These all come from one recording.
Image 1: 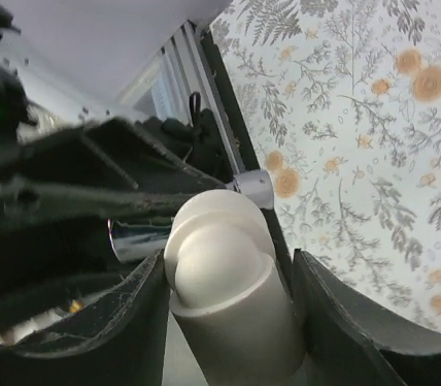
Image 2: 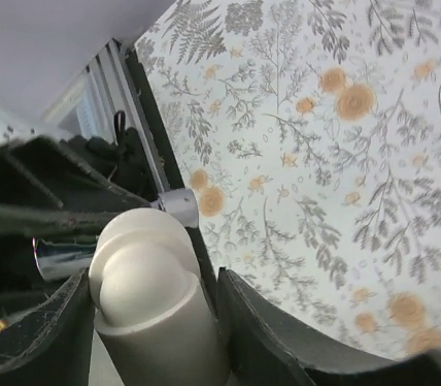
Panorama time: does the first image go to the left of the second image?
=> yes
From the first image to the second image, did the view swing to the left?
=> no
